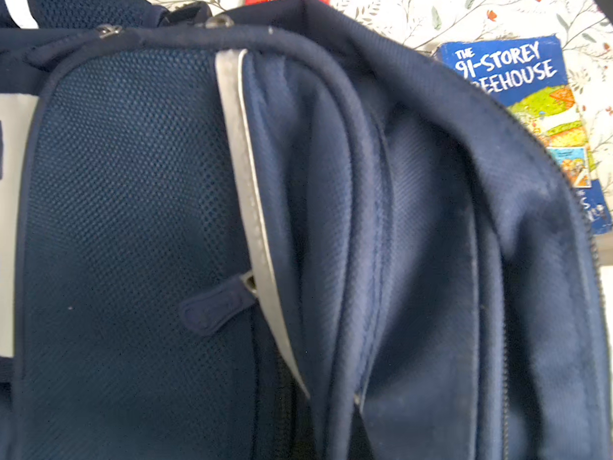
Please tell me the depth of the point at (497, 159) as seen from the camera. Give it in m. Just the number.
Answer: 0.075
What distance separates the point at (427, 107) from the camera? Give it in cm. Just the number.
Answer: 8.1
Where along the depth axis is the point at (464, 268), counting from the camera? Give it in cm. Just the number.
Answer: 7.7
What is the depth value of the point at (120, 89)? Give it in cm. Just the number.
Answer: 10.6
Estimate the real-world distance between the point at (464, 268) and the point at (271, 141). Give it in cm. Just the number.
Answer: 5.5
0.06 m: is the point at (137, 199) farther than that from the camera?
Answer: Yes
